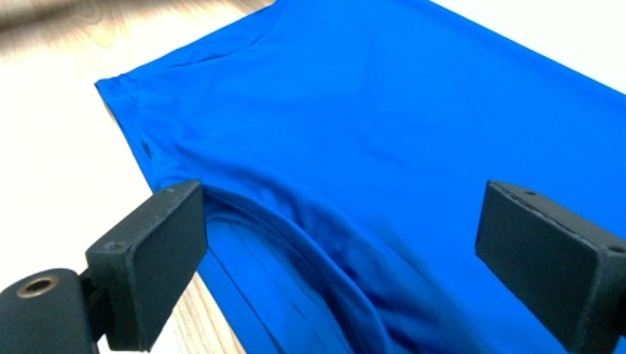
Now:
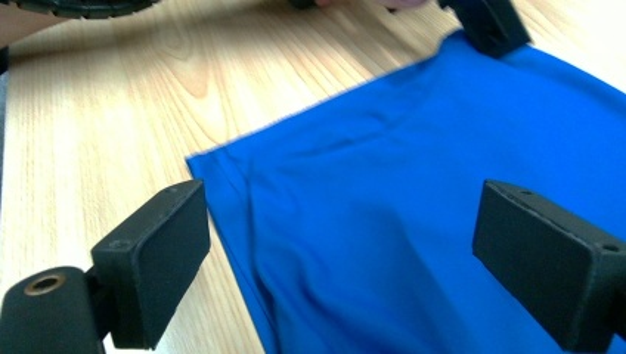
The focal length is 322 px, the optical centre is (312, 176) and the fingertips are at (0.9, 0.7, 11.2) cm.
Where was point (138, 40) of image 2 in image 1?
[56, 14]
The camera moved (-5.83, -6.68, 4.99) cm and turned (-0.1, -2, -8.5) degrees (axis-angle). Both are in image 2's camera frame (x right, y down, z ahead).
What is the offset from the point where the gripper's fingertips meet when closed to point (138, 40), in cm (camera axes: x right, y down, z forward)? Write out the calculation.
Same point in image 1: (56, 14)
Lens distortion: small
Without the rotation = (56, 14) rotated by (0.1, 2, 8.5) degrees = (99, -17)
Parallax in y = -17 - 40 = -57 px
Pixels from centre = -17 - 176 = -193 px
Depth = (focal length × move down - pixels from centre × move ahead) / parallax = (322 × (-6.68) - (-193) × 4.99) / (-57) = (-2150.96 - (-963.07)) / (-57) = -1187.89 / (-57) = 20.8 cm
Right of the camera = (x - centre x) × depth / focal length = (138 - 312) × 20.8 / 322 = -11.2 cm
Down from the camera = (y - centre y) × depth / focal length = (40 - 176) × 20.8 / 322 = -8.8 cm
From the fingertips = (right, down, depth) - fingertips = (-11.2, -8.8, 20.8) - (0.9, 0.7, 11.2) = (-12.1, -9.5, 9.6) cm
Between the fingers? no
